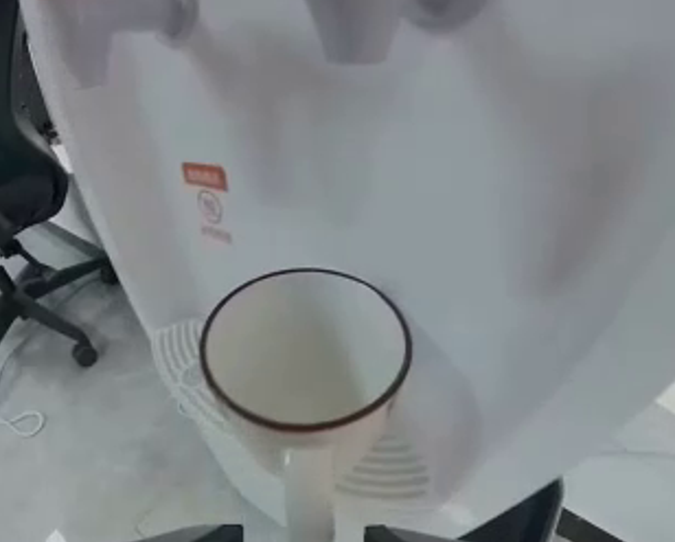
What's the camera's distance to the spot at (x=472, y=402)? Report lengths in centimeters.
11.8 centimeters
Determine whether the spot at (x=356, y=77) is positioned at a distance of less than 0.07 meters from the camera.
no
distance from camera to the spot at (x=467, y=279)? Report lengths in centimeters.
10.1 centimeters
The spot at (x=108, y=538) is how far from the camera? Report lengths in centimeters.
40.9 centimeters
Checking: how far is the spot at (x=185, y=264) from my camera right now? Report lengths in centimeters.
21.3 centimeters
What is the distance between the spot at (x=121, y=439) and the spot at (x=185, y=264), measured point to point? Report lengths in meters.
0.630 meters
